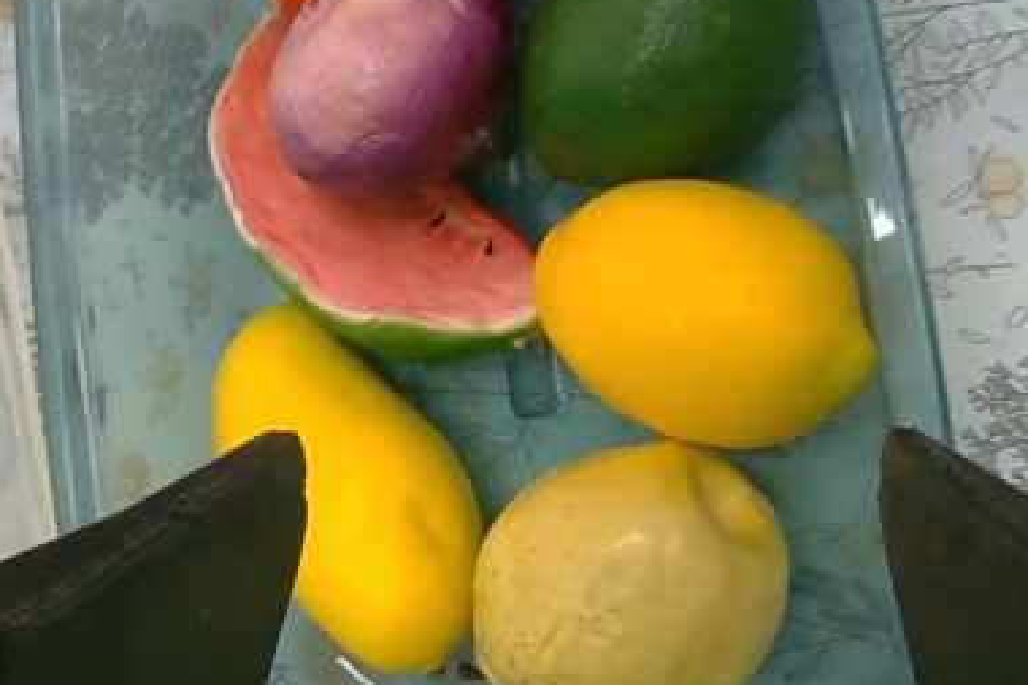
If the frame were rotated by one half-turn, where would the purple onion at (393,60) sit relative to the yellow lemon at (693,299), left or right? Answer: right
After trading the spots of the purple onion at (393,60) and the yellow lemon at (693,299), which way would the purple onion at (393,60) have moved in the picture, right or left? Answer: right
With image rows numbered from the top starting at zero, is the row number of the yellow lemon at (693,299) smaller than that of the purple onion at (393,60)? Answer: no
